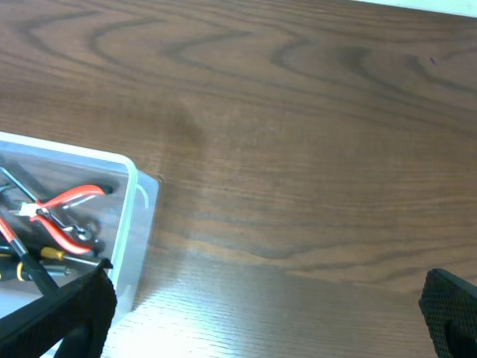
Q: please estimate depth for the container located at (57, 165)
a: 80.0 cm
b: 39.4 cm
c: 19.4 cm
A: b
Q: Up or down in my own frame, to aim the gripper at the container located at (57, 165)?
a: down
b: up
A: a
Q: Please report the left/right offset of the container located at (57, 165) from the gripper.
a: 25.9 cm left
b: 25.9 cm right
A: a
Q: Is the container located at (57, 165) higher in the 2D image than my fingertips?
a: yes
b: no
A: a
